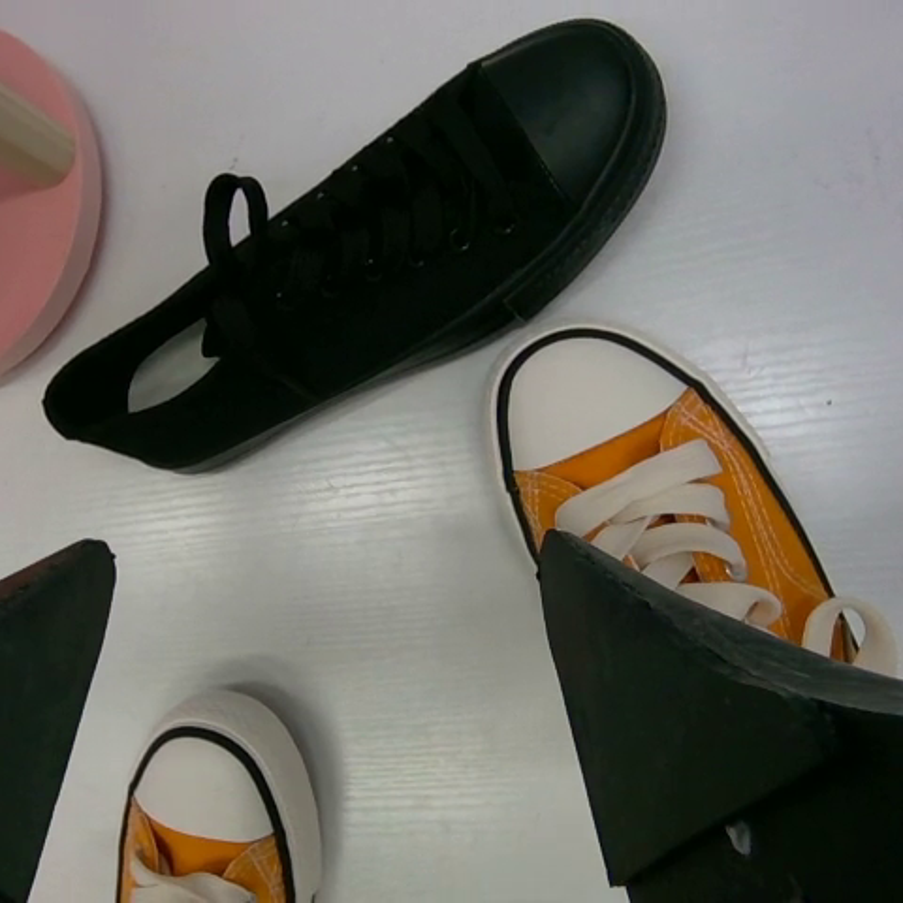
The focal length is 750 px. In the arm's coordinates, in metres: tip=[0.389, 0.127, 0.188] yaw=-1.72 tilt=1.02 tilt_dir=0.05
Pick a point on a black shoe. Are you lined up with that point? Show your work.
Black shoe: pixel (461, 221)
Going straight down, the gripper lands at: (461, 547)
Offset right in the picture ~ 0.013 m
Offset up in the picture ~ 0.113 m
Picture right, in the arm's axes = (cos(yaw), sin(yaw)) = (cos(-1.72), sin(-1.72)) = (-0.149, -0.989)
Picture up, in the arm's axes = (-sin(yaw), cos(yaw)) = (0.989, -0.149)
Move = offset right * picture right + offset up * picture up = 0.013 * (-0.149, -0.989) + 0.113 * (0.989, -0.149) = (0.110, -0.030) m
New position = tip + move = (0.389, 0.127) + (0.110, -0.030) = (0.499, 0.097) m
Distance to move = sqrt(0.110**2 + (-0.030)**2) = 0.114 m
Lined up (within 0.02 m)? 0.114 >= 0.02, so no
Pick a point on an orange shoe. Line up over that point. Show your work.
Orange shoe: pixel (222, 828)
Going straight down, the gripper lands at: (461, 547)
Offset right in the picture ~ -0.085 m
Offset up in the picture ~ -0.104 m
Picture right, in the arm's axes = (cos(yaw), sin(yaw)) = (cos(-1.72), sin(-1.72)) = (-0.149, -0.989)
Picture up, in the arm's axes = (-sin(yaw), cos(yaw)) = (0.989, -0.149)
Move = offset right * picture right + offset up * picture up = -0.085 * (-0.149, -0.989) + (-0.104) * (0.989, -0.149) = (-0.090, 0.100) m
New position = tip + move = (0.389, 0.127) + (-0.090, 0.100) = (0.299, 0.227) m
Distance to move = sqrt((-0.090)**2 + 0.100**2) = 0.135 m
Lined up to begin with (within 0.02 m)? 0.135 >= 0.02, so no
